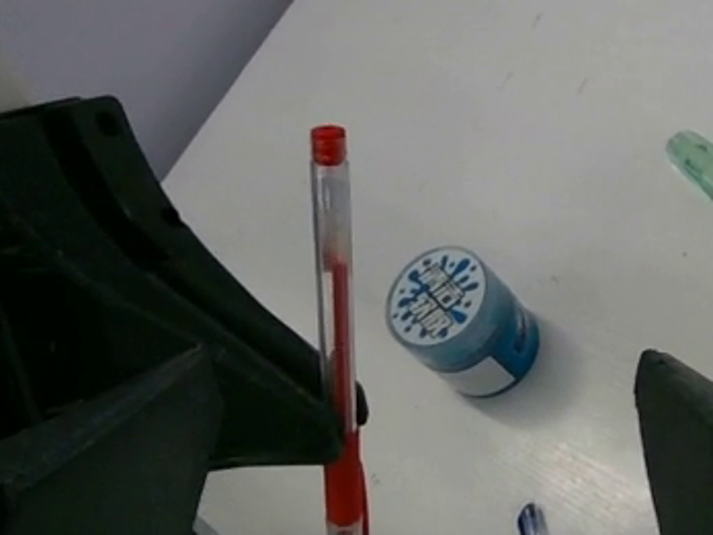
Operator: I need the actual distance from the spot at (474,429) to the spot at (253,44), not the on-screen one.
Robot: Just about 21.6 in.
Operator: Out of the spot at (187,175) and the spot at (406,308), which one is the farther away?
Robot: Probably the spot at (187,175).
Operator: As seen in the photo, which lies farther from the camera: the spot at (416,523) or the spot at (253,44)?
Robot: The spot at (253,44) is farther.
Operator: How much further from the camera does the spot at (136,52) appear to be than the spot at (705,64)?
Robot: The gap is 11.6 in.
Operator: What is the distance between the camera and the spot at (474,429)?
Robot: That's 18.0 in.
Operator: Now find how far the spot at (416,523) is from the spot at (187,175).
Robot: Around 16.8 in, point to point.
